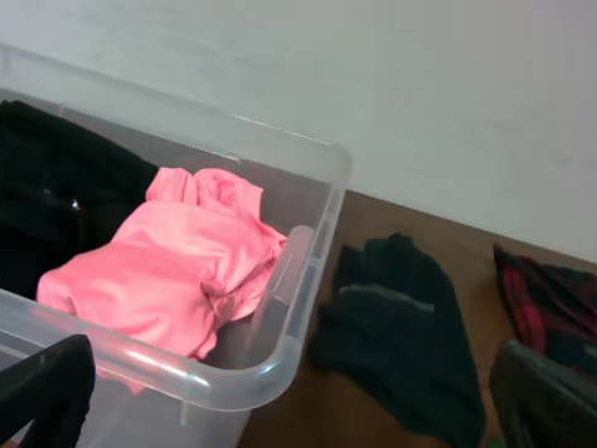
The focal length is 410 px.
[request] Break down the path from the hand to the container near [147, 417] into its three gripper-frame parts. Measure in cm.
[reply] left by 7.4 cm; down by 10.4 cm; forward by 7.2 cm
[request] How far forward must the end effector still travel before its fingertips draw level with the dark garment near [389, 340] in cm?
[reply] roughly 17.4 cm
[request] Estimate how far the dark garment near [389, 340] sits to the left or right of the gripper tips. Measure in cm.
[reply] right by 7.5 cm
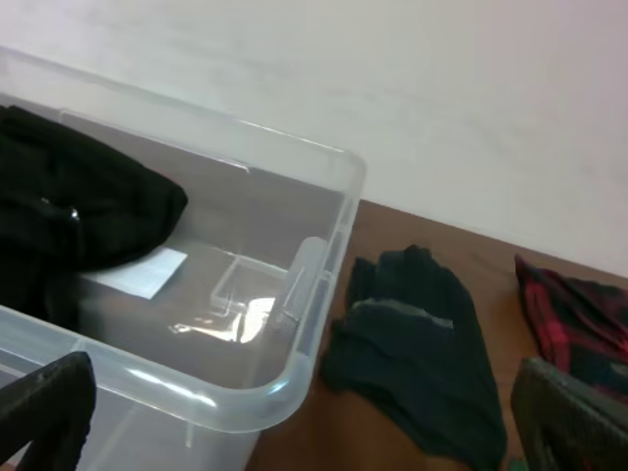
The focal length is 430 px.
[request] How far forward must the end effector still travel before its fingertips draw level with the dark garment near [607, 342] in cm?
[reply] roughly 24.0 cm
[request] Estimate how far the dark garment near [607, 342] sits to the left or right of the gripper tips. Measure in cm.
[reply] right by 27.8 cm
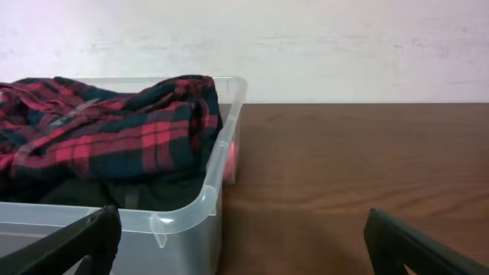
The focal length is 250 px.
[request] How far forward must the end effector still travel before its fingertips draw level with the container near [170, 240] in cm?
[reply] roughly 4.1 cm
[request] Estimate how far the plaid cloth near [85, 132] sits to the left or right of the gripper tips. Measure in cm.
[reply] left by 16.3 cm
